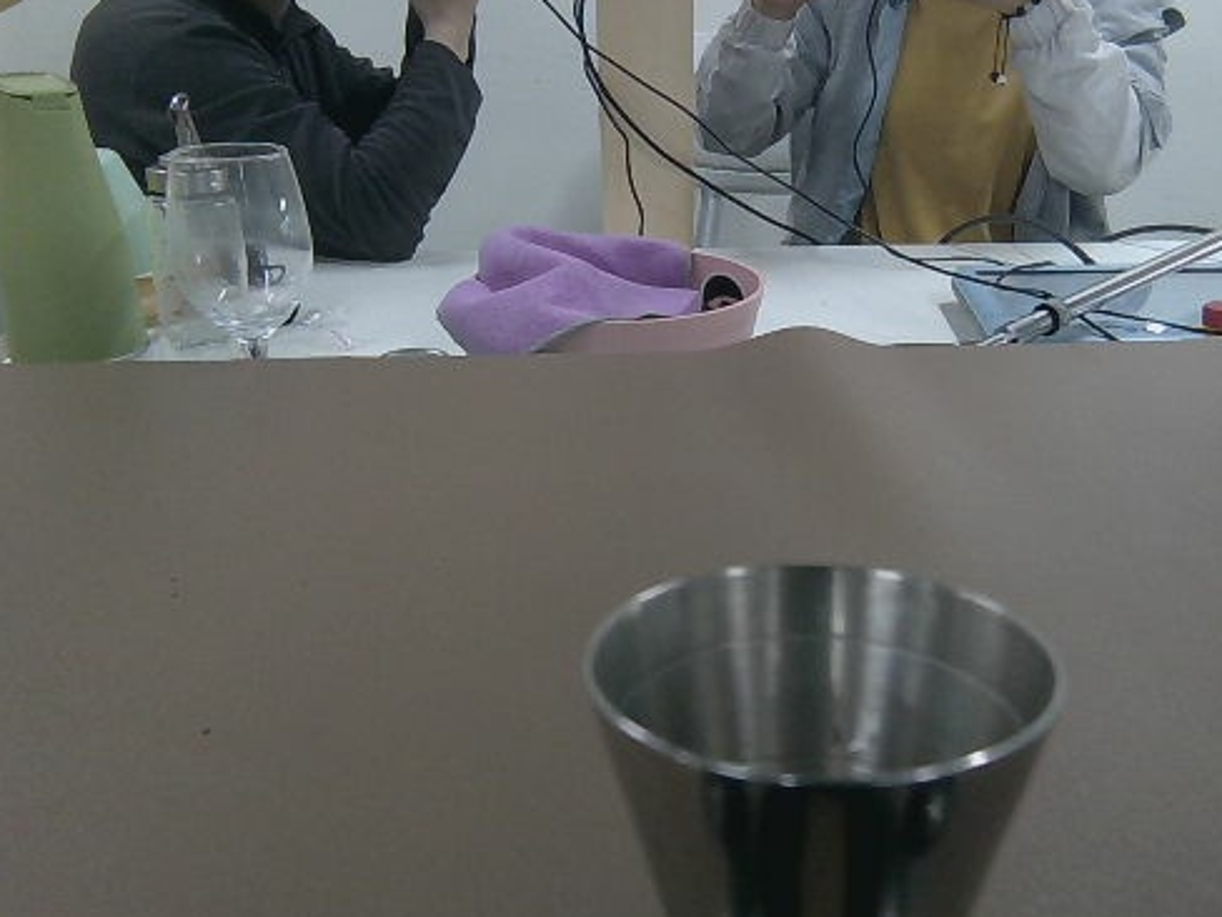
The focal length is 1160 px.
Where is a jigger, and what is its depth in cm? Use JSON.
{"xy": [825, 730], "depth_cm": 19.3}
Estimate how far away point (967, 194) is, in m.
1.357
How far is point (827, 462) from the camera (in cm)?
48.4
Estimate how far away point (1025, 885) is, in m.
0.263
